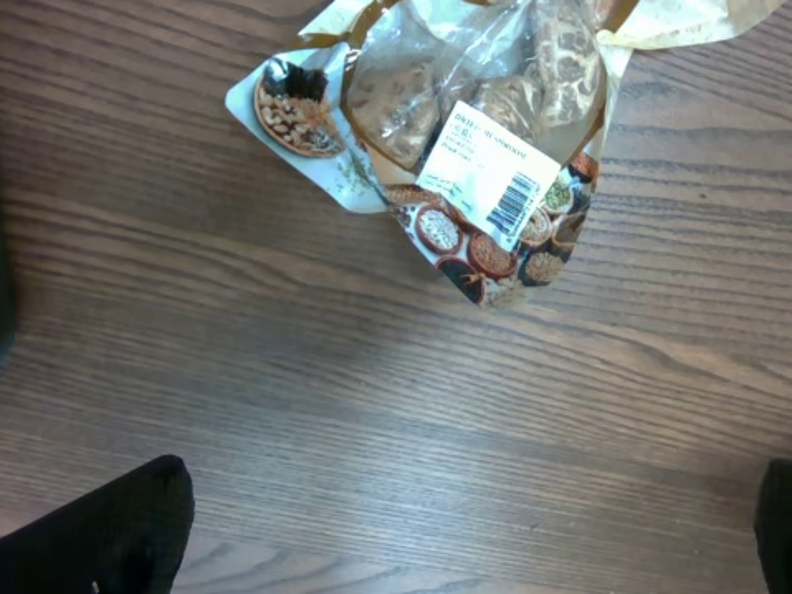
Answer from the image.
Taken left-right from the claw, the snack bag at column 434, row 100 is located twelve millimetres left.
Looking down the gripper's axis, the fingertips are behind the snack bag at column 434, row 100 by one hundred thirty-nine millimetres.
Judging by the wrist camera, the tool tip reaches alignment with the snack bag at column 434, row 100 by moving up.
